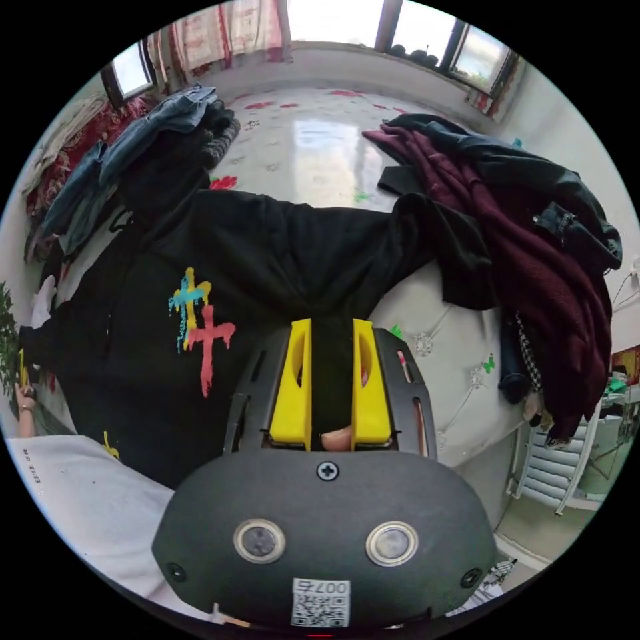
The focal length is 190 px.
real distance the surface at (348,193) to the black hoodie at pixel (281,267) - 233 mm
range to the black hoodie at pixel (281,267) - 254 mm
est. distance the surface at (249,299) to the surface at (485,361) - 414 mm
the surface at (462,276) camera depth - 253 mm
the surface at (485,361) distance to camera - 256 mm
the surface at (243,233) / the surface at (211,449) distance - 326 mm
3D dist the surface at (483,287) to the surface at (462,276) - 47 mm
